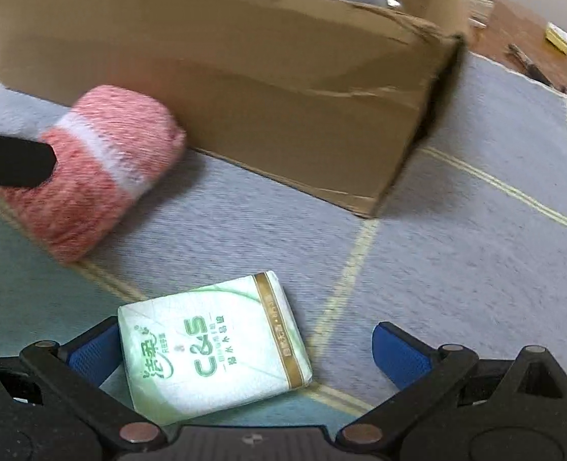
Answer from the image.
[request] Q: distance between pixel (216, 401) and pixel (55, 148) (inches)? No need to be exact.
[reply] 5 in
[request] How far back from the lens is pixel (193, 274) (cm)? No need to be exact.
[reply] 16 cm
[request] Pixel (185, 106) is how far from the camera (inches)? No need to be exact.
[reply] 6 in
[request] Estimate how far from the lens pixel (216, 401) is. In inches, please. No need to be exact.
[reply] 4 in
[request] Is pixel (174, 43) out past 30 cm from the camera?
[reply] no
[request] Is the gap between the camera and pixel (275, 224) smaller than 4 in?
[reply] no
